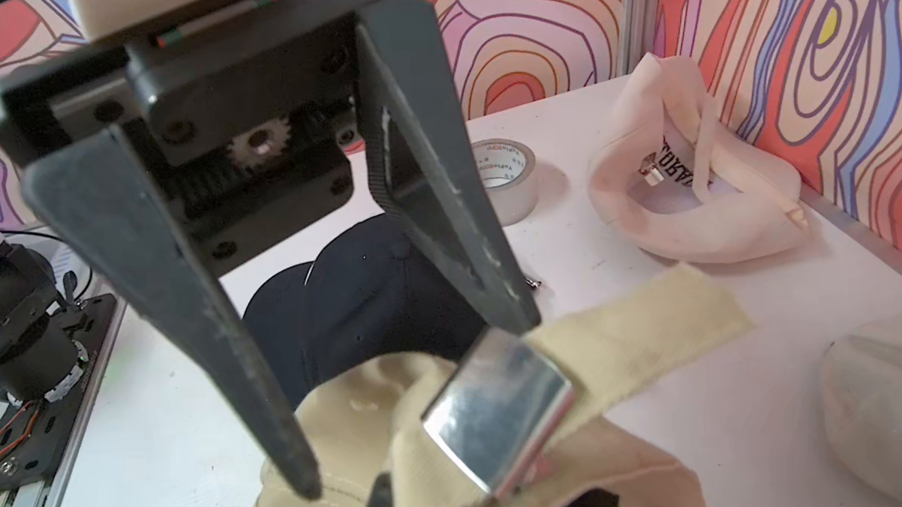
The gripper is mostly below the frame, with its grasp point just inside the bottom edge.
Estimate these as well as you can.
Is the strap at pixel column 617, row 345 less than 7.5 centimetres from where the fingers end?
Yes

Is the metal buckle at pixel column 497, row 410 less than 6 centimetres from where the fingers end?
Yes

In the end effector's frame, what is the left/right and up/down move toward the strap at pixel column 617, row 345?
Right: 3.5 centimetres, up: 2.9 centimetres

